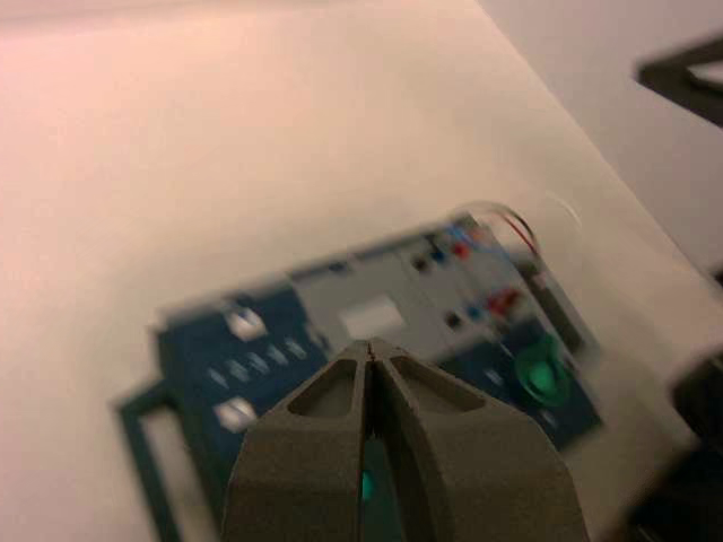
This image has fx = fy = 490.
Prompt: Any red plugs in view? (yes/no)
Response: yes

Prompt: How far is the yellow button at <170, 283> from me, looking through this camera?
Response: This photo doesn't show any yellow button.

